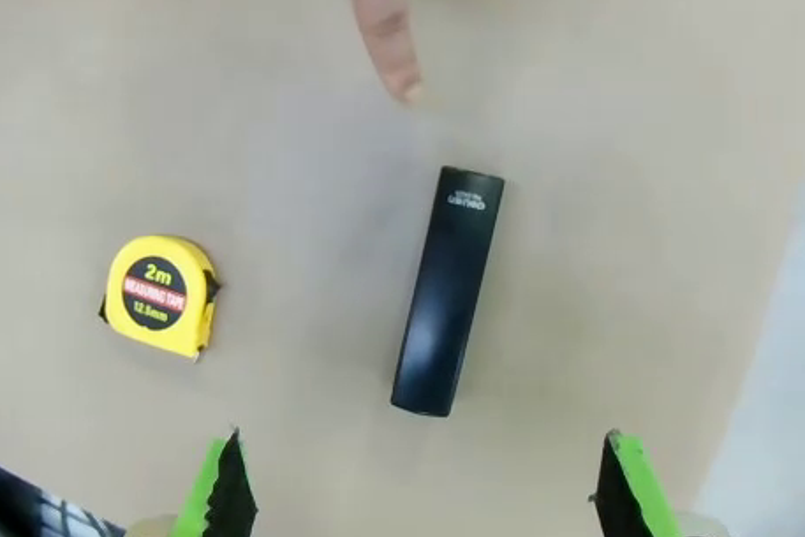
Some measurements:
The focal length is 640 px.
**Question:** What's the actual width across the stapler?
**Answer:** about 2.8 cm

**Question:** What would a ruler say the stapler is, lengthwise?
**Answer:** about 11.2 cm

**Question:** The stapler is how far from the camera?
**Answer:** about 28.1 cm

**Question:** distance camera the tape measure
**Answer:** about 31.4 cm

